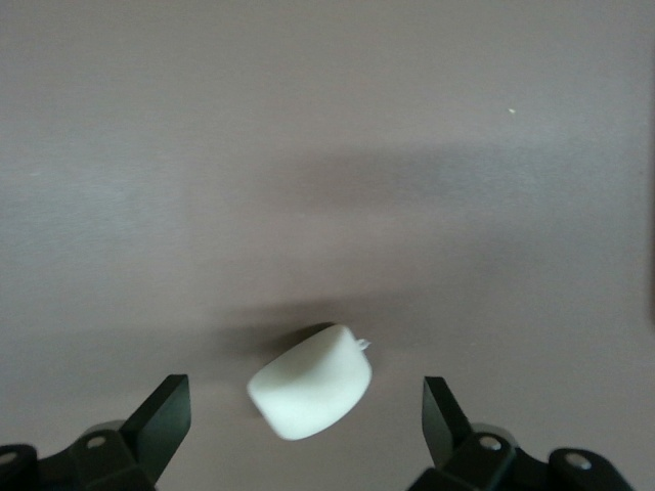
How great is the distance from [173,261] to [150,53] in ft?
0.353

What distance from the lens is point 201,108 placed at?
207 millimetres

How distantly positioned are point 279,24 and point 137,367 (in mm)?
202

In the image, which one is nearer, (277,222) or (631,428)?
(277,222)

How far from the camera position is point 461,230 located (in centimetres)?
23.4

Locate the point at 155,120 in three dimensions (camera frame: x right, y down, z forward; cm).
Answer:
(-9.1, -6.7, 20.5)

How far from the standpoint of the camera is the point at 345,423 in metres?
0.240

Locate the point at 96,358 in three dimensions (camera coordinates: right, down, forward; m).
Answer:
(-0.128, 0.060, 0.216)

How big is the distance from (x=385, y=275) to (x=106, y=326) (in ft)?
0.515

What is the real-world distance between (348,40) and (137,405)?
0.766 ft

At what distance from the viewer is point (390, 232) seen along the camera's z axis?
0.229 metres

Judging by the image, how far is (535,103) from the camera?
23.0 centimetres

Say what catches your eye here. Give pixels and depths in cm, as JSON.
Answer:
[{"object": "bun", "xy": [310, 382], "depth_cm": 19.4}]

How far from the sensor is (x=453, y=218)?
23.2 centimetres

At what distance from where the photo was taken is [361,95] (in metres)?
0.217

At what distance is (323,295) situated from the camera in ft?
0.749

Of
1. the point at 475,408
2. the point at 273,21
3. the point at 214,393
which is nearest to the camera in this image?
the point at 273,21

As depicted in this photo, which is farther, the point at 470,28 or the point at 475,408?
the point at 475,408
